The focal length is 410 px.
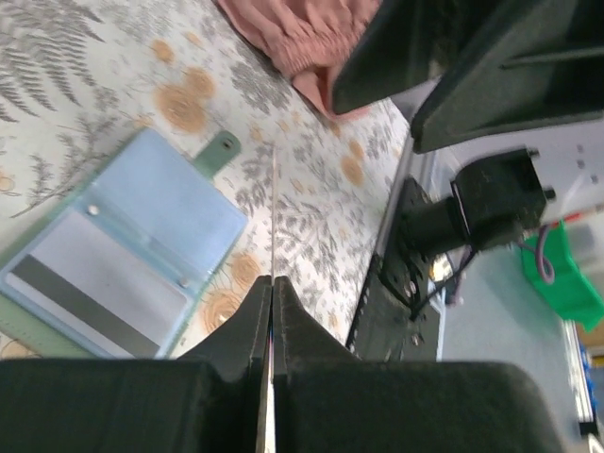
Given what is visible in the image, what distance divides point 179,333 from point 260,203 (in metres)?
0.140

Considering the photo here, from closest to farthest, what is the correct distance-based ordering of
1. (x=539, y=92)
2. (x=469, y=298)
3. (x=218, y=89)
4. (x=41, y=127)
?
1. (x=539, y=92)
2. (x=41, y=127)
3. (x=218, y=89)
4. (x=469, y=298)

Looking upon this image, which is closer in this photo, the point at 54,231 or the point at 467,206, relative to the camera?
the point at 54,231

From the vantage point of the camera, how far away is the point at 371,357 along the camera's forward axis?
0.370 m

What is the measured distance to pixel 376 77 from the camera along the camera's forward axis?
165mm

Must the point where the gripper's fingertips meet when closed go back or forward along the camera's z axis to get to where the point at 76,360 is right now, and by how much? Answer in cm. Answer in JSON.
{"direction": "back", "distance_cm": 11.6}

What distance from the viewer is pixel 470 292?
0.577 m

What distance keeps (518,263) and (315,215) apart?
1.785 feet

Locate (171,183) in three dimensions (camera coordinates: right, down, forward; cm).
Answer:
(-8.6, -2.8, 26.3)

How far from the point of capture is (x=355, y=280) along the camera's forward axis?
0.402m

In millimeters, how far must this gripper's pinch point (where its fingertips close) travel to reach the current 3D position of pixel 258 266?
172

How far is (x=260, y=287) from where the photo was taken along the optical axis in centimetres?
12.7

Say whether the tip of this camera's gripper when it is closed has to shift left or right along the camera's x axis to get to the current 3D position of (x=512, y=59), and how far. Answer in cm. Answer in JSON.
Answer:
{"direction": "right", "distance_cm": 7.8}

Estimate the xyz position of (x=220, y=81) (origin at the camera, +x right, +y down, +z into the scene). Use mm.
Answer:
(-76, -134, 372)

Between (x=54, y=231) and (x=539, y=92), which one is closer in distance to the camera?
(x=539, y=92)

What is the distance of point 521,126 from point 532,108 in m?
0.011

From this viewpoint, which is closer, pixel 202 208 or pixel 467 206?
pixel 202 208

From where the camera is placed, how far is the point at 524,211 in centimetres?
38.7

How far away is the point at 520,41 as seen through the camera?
13.0cm

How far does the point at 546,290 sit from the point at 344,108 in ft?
2.501

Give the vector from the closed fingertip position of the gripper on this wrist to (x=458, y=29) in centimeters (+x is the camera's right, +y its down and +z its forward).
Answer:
(7.8, -10.5, 2.9)

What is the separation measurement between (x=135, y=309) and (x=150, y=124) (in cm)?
14.3

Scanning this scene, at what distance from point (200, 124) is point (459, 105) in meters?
0.247

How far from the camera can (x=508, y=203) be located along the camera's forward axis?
1.289 feet

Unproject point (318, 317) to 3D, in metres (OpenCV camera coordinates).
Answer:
(0.013, 0.077, 0.344)

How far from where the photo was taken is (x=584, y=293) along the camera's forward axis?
0.740 metres

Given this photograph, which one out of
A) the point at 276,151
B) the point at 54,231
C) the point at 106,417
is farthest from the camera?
the point at 276,151
